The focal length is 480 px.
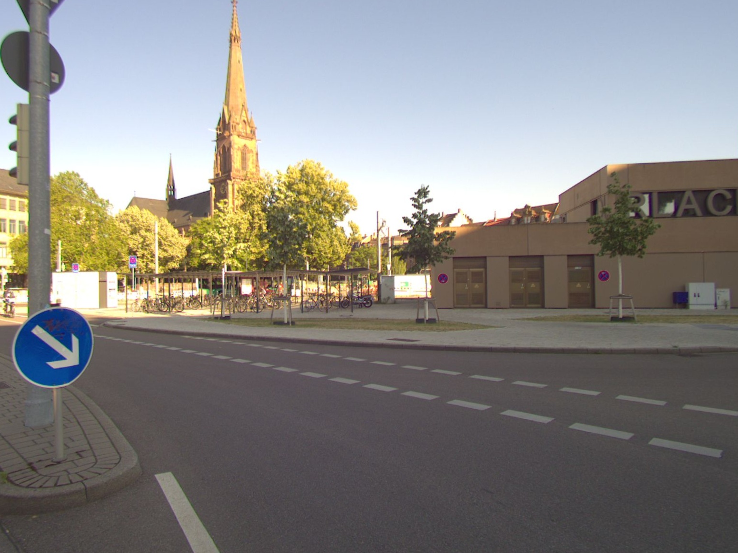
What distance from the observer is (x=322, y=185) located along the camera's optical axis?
73.0 m

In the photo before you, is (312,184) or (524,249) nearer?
(524,249)

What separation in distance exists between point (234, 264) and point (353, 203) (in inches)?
1962

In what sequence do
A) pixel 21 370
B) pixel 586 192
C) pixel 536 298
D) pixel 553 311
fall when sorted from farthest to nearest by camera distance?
pixel 586 192 → pixel 536 298 → pixel 553 311 → pixel 21 370

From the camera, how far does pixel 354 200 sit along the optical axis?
238 ft

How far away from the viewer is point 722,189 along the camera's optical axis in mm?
26104

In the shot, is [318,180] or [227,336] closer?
[227,336]

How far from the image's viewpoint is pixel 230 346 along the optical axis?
11804 mm

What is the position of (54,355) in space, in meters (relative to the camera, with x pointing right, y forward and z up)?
(-7.05, 10.15, -1.72)

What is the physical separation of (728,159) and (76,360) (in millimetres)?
30368

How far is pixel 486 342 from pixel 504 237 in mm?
15957

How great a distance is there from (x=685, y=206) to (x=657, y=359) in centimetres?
1991

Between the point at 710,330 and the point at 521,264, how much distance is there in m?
12.2

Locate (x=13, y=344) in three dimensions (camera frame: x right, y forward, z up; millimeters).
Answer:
(-9887, 12490, -1850)

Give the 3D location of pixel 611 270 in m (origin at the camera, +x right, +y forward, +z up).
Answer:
(12.73, 26.61, 0.32)

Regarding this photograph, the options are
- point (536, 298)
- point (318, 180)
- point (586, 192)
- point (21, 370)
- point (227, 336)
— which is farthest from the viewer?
point (318, 180)

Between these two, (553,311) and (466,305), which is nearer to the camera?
(553,311)

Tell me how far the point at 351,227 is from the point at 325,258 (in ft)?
24.6

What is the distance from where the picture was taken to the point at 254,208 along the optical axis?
246ft

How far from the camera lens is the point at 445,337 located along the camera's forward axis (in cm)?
1398

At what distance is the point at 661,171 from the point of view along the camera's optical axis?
86.7 ft

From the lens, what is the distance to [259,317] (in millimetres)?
26662

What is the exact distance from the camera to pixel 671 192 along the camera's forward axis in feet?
87.1
